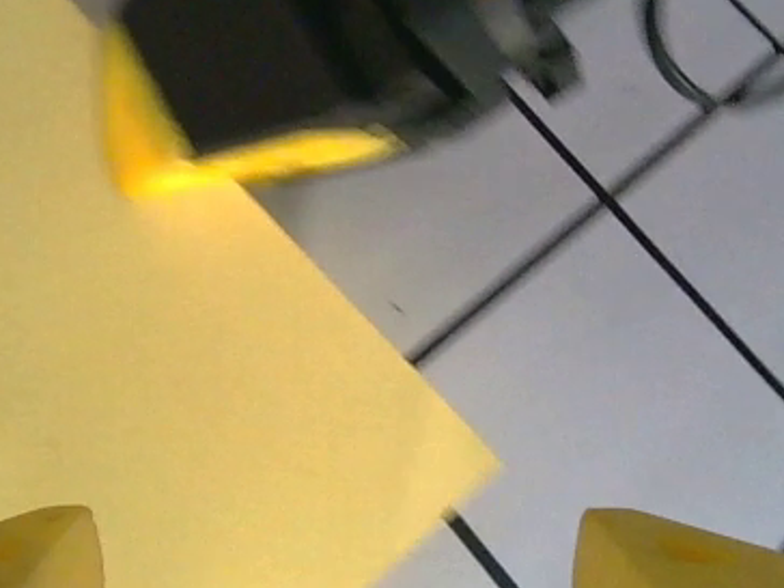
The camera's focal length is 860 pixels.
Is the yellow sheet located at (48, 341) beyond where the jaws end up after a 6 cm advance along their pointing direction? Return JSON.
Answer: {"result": true}
